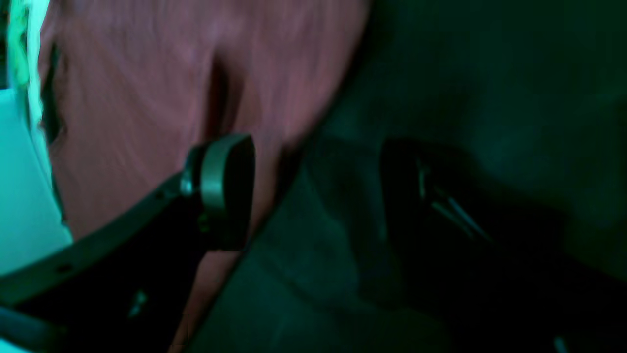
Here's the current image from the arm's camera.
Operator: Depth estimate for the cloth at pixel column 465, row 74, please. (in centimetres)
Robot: 9.1 centimetres
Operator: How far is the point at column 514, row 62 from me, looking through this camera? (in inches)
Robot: 3.3 inches
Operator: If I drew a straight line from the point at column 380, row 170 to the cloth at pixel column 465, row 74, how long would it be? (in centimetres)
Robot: 4.6 centimetres
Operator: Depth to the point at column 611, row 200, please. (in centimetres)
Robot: 7.5 centimetres
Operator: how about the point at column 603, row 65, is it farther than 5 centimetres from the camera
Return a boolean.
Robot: true
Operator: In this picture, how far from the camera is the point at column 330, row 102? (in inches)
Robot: 5.0 inches
